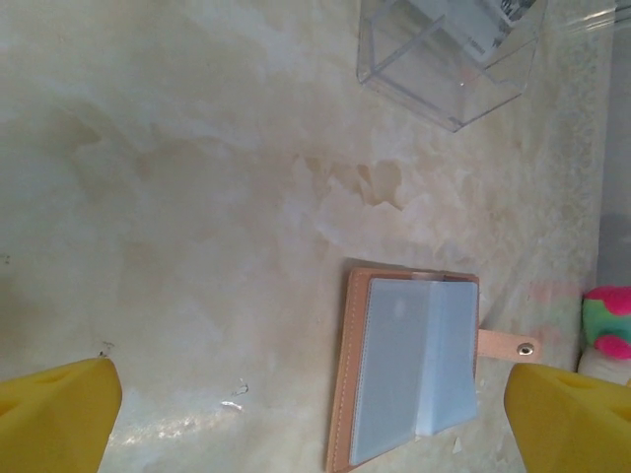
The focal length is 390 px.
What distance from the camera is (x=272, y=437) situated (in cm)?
16.7

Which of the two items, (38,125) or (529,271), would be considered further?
(529,271)

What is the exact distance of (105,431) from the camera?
0.090 m

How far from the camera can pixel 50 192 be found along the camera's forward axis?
109 millimetres

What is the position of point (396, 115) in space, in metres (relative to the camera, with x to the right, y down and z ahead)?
(0.050, -0.071, 0.222)

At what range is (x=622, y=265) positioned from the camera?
643mm

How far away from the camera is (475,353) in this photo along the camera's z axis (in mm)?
292

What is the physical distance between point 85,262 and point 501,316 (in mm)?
334

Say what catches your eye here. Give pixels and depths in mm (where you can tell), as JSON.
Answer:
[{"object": "clear case", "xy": [449, 59]}, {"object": "card holder", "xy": [409, 370], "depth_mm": 223}]

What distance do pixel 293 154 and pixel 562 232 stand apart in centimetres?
43.6

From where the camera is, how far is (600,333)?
526 mm

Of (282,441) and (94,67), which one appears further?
(282,441)

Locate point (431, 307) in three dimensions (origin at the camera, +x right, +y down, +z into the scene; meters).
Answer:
(0.075, 0.042, 0.238)

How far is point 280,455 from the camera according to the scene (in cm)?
17.1

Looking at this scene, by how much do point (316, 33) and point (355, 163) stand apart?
63 millimetres

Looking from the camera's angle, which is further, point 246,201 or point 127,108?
point 246,201

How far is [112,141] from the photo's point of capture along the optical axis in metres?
0.119

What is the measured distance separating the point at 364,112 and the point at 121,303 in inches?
5.78
